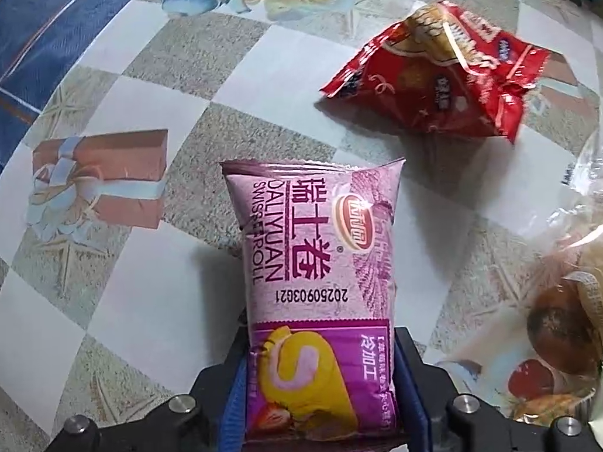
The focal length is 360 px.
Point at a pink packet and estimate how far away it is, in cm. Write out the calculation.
Pixel: (316, 224)
Endpoints: (247, 301), (393, 300)
Apparent span = √((393 − 247)² + (301 − 300)²) = 146 px
Actual span ≈ 4.2 cm
Distance = focal length × actual span / apparent span = 360 × 4.2 / 146 = 10.4 cm
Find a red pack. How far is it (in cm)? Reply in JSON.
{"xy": [443, 71], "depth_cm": 12.6}
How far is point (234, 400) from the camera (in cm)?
8.4
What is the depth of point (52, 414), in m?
0.123
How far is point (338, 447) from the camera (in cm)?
9.2
